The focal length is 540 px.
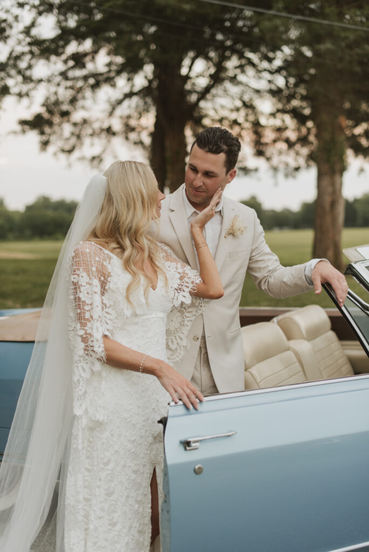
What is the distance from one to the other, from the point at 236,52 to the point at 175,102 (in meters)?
1.64

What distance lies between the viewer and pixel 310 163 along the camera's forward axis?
43.9ft

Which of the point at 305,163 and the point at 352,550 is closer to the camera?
the point at 352,550

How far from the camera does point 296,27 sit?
9.51m

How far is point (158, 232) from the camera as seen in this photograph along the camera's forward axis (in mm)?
2592

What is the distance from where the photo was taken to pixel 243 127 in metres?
12.6

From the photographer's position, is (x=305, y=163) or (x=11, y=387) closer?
(x=11, y=387)

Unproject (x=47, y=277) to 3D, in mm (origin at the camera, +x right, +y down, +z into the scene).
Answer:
(-3481, 48, 13766)

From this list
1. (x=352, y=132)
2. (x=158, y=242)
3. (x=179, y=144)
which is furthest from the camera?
(x=352, y=132)

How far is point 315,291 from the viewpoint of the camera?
7.63 ft

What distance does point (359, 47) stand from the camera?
9.62 m

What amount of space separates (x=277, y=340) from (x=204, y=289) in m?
1.14

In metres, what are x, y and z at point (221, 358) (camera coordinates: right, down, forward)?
(0.18, 0.40, 2.59)

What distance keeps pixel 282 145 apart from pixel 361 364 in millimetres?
9886

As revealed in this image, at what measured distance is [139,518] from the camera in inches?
86.6

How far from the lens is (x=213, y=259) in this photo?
2.47 m

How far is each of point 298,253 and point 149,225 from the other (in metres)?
14.6

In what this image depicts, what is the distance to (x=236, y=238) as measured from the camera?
2.67 m

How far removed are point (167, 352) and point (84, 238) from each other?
2.12ft

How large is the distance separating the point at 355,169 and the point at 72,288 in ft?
40.9

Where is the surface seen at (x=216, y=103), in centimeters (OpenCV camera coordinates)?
(72, -385, 1208)

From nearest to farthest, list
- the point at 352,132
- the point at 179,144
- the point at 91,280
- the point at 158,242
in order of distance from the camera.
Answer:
the point at 91,280 → the point at 158,242 → the point at 179,144 → the point at 352,132
